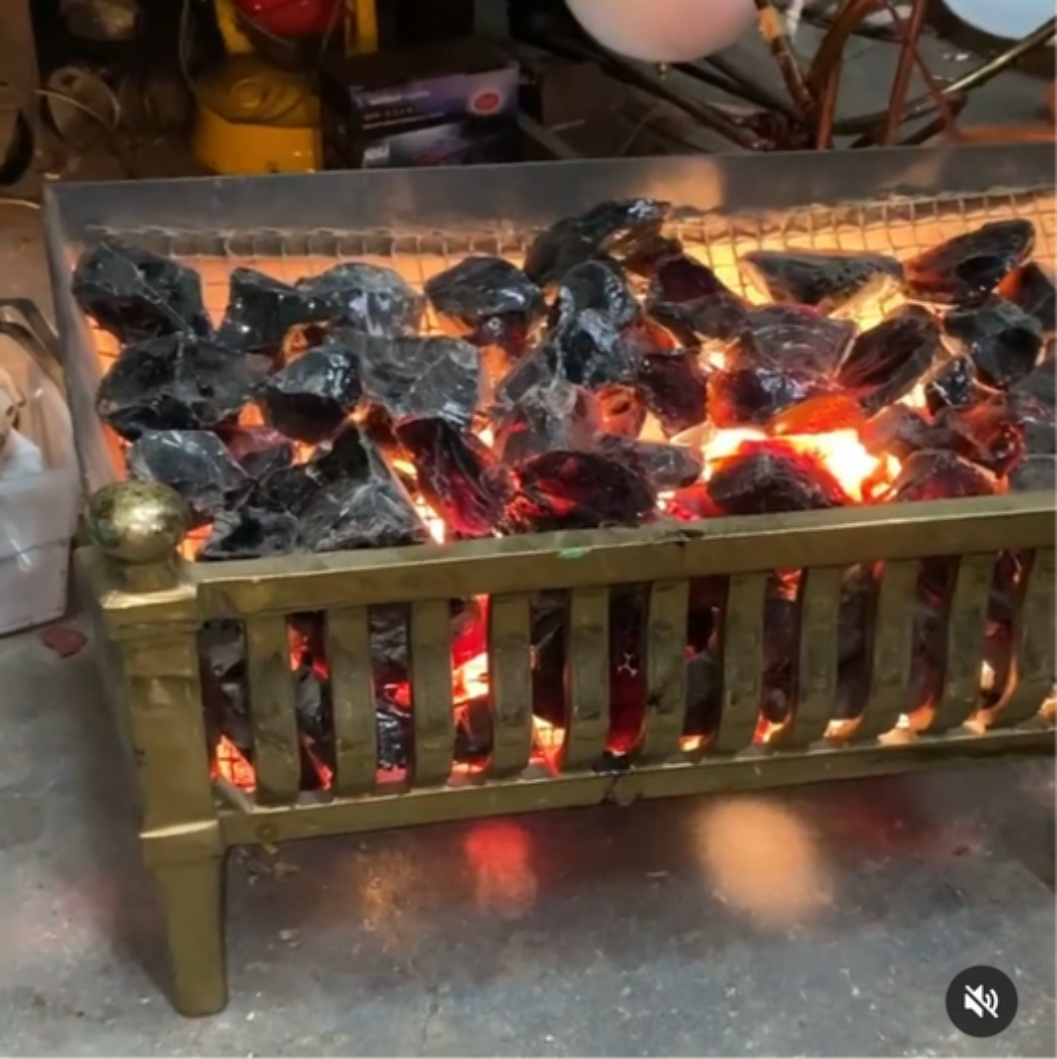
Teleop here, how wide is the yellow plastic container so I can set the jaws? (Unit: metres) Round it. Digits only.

0.1

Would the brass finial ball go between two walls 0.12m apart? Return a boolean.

True

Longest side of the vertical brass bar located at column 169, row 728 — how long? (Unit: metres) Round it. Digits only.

0.1

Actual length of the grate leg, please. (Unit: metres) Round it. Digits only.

0.1

